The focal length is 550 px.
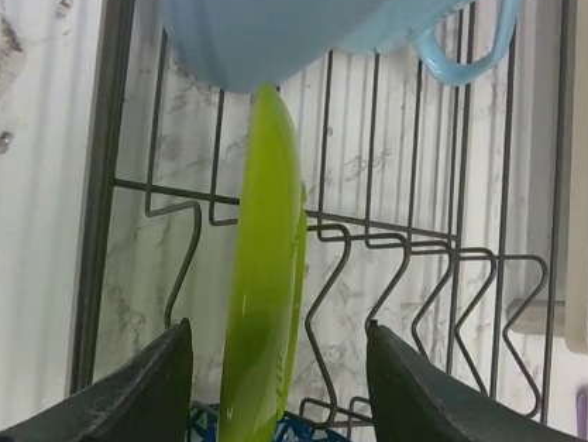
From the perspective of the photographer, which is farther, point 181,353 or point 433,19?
point 433,19

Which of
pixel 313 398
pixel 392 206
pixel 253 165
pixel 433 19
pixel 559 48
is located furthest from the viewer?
pixel 559 48

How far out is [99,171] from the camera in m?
0.26

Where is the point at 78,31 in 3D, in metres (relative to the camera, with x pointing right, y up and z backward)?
(-0.099, 0.087, -0.257)

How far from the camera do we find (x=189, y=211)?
0.908 ft

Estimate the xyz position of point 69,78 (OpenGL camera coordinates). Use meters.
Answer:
(-0.102, 0.065, -0.253)

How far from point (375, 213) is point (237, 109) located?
10.5 cm

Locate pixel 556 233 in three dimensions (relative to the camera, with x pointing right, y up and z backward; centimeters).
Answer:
(19.2, -1.0, -40.6)

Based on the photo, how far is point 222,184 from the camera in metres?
0.29

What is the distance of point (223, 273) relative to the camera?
284mm

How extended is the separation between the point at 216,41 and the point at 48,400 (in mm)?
171

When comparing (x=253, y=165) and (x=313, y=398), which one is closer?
(x=253, y=165)

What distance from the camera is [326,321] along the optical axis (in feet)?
1.03

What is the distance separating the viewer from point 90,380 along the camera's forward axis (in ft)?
0.80

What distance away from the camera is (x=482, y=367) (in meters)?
0.37

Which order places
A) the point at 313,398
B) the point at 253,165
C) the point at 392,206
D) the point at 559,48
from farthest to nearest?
the point at 559,48, the point at 392,206, the point at 313,398, the point at 253,165

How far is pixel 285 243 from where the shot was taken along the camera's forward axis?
0.482 feet

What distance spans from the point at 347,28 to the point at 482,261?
8.70 inches

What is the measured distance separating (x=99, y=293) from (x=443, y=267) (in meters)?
0.22

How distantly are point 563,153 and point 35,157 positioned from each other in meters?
0.36

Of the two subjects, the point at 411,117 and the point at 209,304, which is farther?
the point at 411,117

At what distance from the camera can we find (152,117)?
271mm

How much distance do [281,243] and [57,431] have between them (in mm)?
79
